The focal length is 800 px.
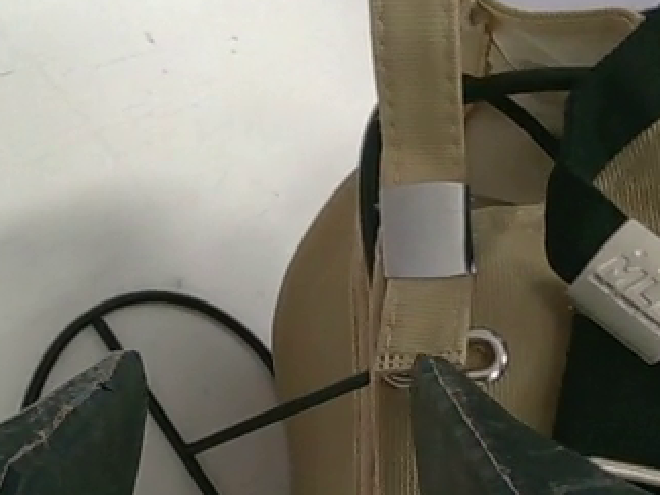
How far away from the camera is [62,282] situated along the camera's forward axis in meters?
0.319

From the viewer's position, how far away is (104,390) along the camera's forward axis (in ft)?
0.400

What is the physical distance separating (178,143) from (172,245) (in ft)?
0.186

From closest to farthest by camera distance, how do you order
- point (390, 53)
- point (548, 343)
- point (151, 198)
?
point (390, 53)
point (548, 343)
point (151, 198)

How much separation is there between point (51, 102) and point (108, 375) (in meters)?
0.252

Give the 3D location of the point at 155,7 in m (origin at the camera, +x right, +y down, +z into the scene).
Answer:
(-0.091, -0.126, 0.421)

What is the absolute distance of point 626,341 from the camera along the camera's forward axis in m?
0.159

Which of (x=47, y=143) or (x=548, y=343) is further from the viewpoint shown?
(x=47, y=143)

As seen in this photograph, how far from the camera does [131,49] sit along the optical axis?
39.5 centimetres

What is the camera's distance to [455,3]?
0.146 metres

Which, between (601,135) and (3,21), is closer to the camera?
(601,135)

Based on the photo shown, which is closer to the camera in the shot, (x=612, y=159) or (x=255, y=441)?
(x=612, y=159)

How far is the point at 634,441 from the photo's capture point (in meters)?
0.161

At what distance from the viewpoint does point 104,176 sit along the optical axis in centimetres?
35.5

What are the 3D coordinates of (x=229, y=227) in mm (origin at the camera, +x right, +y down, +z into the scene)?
(-50, -10, 398)

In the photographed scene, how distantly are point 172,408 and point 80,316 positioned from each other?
55mm

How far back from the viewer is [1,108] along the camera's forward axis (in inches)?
12.96

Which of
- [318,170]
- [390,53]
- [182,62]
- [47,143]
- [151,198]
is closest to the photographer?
[390,53]

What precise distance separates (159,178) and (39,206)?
6.7 cm

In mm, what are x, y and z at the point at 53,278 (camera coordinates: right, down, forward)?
(-111, 12, 316)

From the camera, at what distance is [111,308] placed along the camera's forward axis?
0.330 meters

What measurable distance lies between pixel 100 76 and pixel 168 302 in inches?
4.43

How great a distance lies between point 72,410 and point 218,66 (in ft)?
1.154
